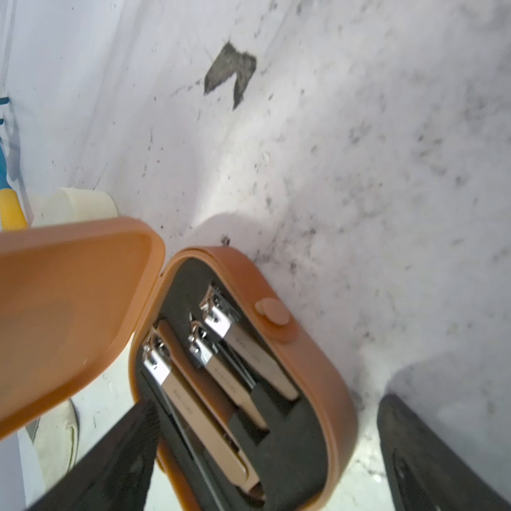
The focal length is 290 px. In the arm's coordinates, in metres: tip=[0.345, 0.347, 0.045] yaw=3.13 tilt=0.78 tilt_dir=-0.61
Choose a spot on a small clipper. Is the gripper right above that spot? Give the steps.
Small clipper: pixel (219, 316)
Where the gripper would land: (279, 404)
Gap right in the picture ≈ -0.025 m
Gap up in the picture ≈ 0.026 m
Picture right, in the arm's axes = (cos(yaw), sin(yaw)) = (cos(3.13), sin(3.13)) = (-1.000, 0.012)
Picture up, in the arm's axes = (-sin(yaw), cos(yaw)) = (-0.012, -1.000)
Move = gap right × picture right + gap up × picture up = -0.025 × (-1.000, 0.012) + 0.026 × (-0.012, -1.000) = (0.025, -0.026) m
Target = tip + move = (0.345, 0.347) + (0.025, -0.026) = (0.370, 0.321) m
Distance to move = √(0.025² + (-0.026)²) = 0.036 m
Lined up (within 0.02 m)? 0.036 ≥ 0.02, so no
